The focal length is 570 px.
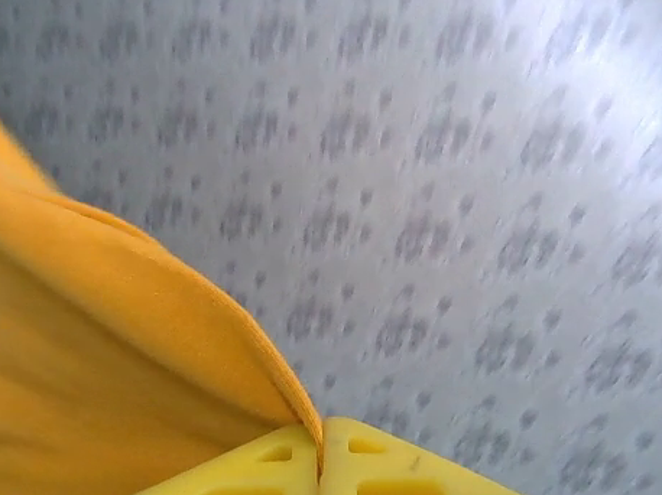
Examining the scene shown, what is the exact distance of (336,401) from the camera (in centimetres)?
52.6

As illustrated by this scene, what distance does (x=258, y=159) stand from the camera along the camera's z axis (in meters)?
0.533

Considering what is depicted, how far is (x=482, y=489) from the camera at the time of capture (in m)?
0.069

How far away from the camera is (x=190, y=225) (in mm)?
560

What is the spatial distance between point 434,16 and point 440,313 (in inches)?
10.01

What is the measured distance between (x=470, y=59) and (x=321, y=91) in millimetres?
132

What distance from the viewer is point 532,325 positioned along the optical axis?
470mm

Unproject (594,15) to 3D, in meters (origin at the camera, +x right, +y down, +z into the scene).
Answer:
(0.206, -0.182, 0.442)

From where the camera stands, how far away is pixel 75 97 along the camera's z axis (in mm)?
591

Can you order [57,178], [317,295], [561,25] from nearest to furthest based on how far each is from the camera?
[561,25], [317,295], [57,178]

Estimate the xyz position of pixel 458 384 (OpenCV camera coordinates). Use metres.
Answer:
(0.110, 0.118, 0.491)

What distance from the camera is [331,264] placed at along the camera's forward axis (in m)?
0.518

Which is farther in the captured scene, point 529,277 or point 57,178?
point 57,178

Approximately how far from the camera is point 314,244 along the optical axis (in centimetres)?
52.2

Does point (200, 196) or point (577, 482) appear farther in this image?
point (200, 196)

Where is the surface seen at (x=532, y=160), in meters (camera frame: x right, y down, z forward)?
(0.164, -0.071, 0.462)

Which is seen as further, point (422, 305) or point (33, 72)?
point (33, 72)

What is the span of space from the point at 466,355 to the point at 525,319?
0.191 feet

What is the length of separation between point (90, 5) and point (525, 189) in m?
0.476

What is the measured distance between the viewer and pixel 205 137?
54.8cm

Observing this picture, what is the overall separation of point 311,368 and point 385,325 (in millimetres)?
83

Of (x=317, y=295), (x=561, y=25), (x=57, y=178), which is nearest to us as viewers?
(x=561, y=25)

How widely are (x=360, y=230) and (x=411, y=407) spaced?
0.538 ft
